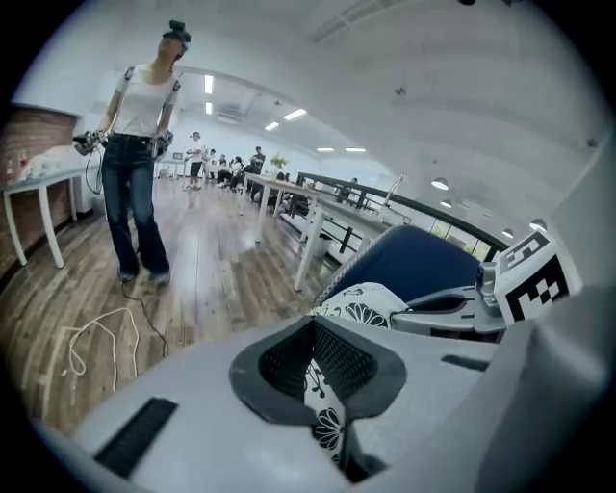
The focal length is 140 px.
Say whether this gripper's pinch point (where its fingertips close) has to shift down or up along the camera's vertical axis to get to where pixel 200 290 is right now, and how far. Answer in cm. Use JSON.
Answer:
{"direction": "down", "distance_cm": 27.7}

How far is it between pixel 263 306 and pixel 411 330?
0.982m

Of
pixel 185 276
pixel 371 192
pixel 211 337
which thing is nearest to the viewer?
pixel 211 337

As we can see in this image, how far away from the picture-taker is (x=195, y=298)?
2.642 ft

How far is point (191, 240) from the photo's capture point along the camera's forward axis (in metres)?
1.347

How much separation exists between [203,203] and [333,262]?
9.108 ft

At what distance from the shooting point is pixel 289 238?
7.006ft

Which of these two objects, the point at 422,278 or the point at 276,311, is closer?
the point at 422,278

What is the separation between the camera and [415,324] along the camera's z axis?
0.124 metres

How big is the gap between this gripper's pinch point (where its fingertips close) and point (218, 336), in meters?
0.871

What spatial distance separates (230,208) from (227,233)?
3.983ft

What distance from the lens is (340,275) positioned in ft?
0.850

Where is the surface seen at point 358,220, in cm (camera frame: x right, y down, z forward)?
(23.8, -11.4, 68.1)

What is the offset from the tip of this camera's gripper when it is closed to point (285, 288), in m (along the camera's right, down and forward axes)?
(-0.210, 0.315, 1.063)

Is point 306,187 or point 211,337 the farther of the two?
point 306,187

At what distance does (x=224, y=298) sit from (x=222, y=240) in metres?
0.906

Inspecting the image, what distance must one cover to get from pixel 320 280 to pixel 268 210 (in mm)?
2451

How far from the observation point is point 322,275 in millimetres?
1493

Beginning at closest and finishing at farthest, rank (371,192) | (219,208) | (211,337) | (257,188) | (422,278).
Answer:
1. (422,278)
2. (211,337)
3. (371,192)
4. (219,208)
5. (257,188)

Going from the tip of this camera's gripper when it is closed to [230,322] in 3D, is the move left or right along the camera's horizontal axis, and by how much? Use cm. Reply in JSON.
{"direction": "left", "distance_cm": 48.5}

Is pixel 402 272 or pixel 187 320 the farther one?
pixel 187 320

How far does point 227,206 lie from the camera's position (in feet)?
8.961

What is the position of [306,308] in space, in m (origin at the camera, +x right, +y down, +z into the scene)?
(-0.023, 0.483, 1.034)

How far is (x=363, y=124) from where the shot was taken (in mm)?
2764

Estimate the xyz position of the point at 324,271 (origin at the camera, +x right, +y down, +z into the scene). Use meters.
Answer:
(0.170, 0.299, 1.595)

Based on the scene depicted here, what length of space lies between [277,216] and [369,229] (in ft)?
8.545

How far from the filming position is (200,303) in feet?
2.569
